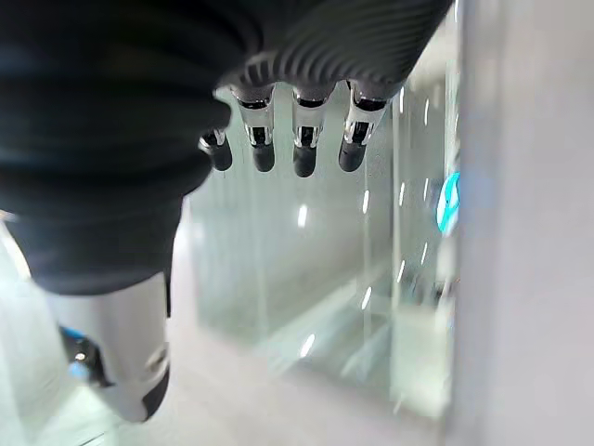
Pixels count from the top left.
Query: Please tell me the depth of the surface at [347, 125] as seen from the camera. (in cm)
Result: The depth is 15.2 centimetres.
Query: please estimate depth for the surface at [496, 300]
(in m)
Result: It's roughly 0.405 metres from the lens.
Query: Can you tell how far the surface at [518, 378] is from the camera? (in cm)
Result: Maybe 40.1 centimetres.
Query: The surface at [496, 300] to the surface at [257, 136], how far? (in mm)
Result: Looks like 414 millimetres.
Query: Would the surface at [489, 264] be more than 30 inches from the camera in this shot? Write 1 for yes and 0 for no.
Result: 0
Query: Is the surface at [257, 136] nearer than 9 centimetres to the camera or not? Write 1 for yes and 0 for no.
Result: 0
